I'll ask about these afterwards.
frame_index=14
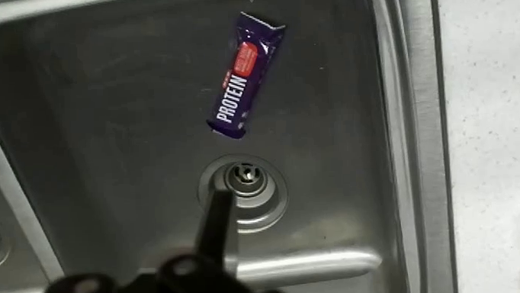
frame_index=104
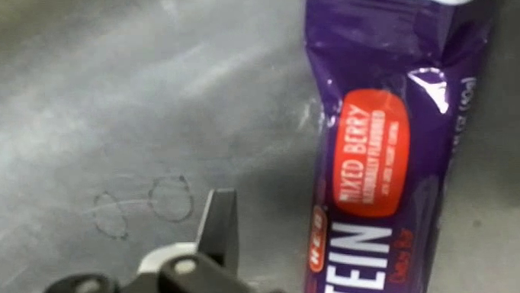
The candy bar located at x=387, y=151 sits 14.9 centimeters from the camera.
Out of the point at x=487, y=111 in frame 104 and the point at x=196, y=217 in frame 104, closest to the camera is the point at x=487, y=111 in frame 104.
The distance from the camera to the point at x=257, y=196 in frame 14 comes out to 68.2 centimeters.
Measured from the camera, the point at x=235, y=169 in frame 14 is 67.0 centimeters away.
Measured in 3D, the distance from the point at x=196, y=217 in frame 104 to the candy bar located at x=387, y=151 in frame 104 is 6.5 centimeters.
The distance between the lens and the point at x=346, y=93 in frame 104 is 14.7 centimeters.
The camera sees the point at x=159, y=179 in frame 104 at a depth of 17.5 centimeters.
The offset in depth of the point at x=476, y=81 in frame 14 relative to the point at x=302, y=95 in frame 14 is -14.1 centimeters.
